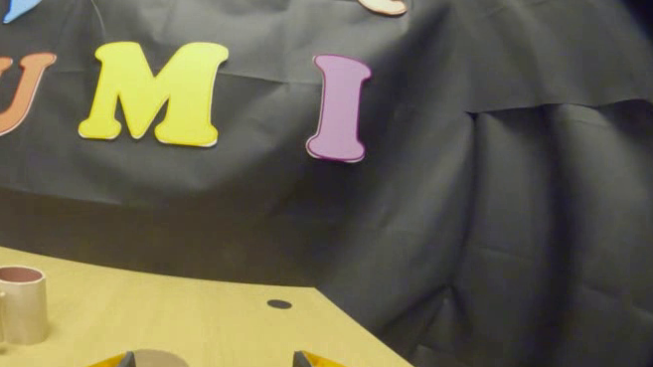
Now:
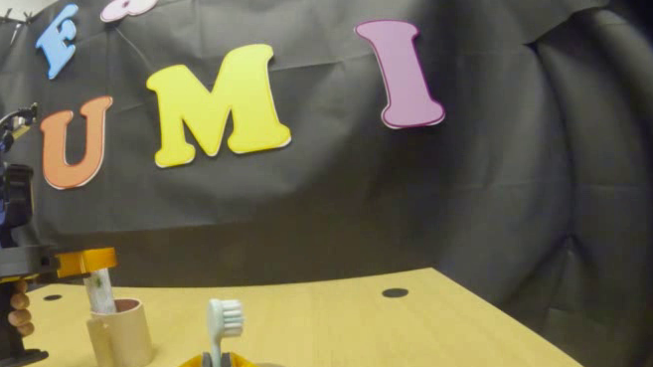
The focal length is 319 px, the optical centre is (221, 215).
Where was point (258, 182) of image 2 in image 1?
[173, 174]
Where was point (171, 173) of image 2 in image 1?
[91, 145]
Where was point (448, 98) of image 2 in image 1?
[373, 142]
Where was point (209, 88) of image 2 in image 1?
[154, 72]
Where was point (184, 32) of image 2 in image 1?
[152, 13]
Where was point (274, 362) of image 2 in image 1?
[168, 351]
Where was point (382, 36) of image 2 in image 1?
[335, 70]
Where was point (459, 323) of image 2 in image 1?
[338, 340]
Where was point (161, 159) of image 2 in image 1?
[85, 129]
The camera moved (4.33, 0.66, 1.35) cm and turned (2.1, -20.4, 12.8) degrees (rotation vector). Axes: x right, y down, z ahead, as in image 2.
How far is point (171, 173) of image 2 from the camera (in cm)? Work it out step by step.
Same point in image 1: (91, 145)
Lens distortion: too large to triangulate
Depth by eye ≈ 81.1 cm
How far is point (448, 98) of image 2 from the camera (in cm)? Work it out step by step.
Same point in image 1: (373, 142)
Lens distortion: too large to triangulate
Depth by eye ≈ 51.2 cm
